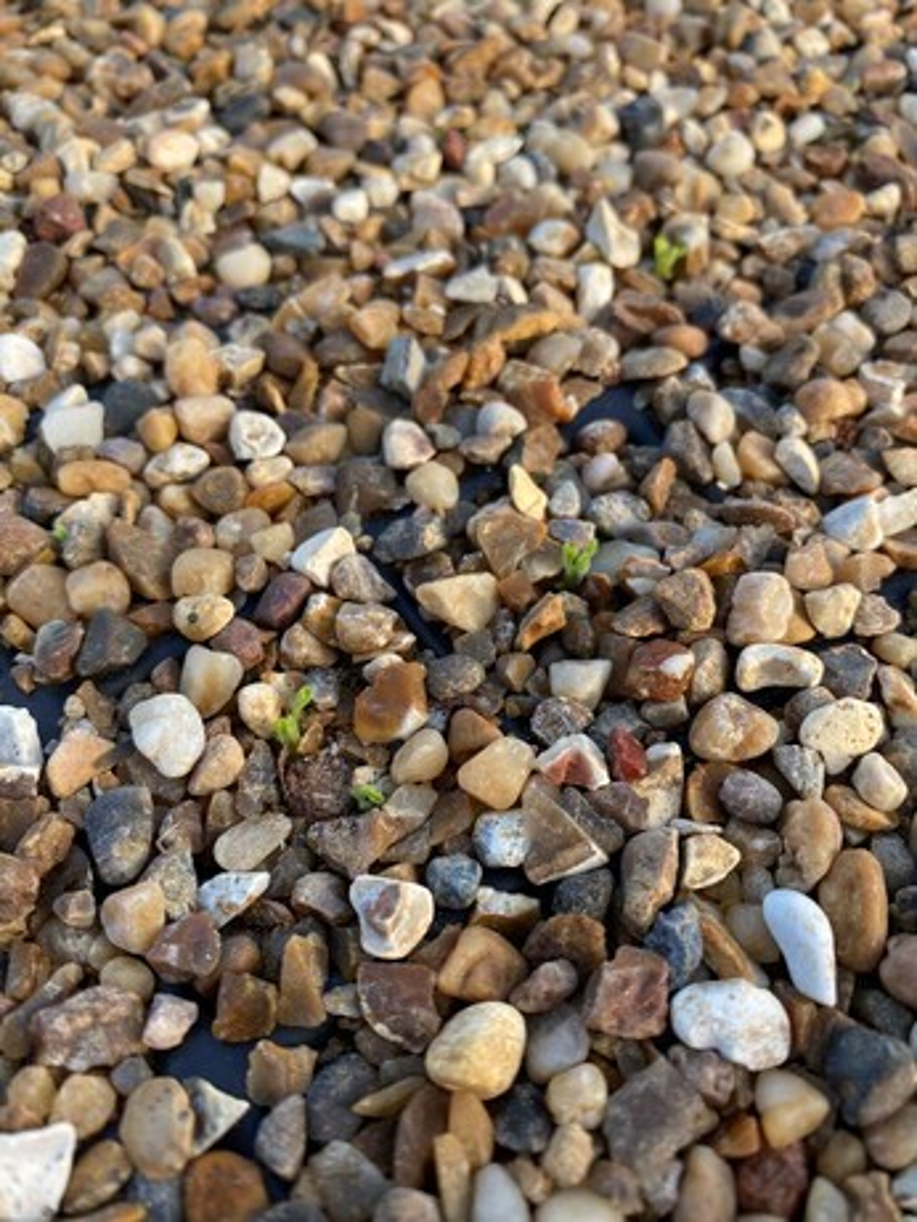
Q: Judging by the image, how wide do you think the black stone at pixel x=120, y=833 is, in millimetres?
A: 14 mm
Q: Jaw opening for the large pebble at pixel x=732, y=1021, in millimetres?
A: 15 mm
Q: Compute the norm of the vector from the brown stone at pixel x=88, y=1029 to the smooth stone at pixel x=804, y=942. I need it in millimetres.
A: 141 mm
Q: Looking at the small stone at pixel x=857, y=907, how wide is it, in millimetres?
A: 13 mm
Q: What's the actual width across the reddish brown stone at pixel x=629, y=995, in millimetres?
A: 16 mm
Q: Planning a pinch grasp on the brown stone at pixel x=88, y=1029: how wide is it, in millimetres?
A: 14 mm
